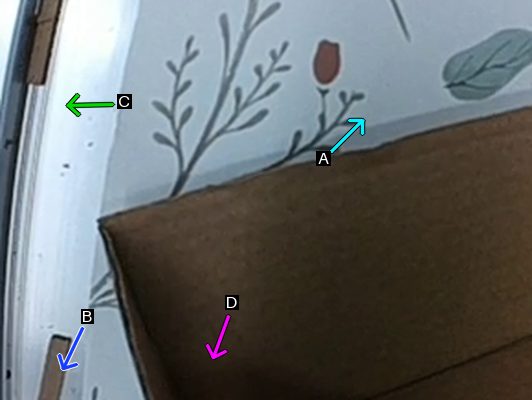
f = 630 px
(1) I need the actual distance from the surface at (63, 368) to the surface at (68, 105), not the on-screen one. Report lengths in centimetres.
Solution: 6.0
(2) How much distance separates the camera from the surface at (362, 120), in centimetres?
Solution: 12.4
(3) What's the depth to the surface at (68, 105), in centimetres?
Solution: 13.3
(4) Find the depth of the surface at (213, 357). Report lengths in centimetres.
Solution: 12.4
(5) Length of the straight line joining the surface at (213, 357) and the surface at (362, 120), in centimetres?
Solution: 5.6
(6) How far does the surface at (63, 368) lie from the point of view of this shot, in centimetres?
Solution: 14.0
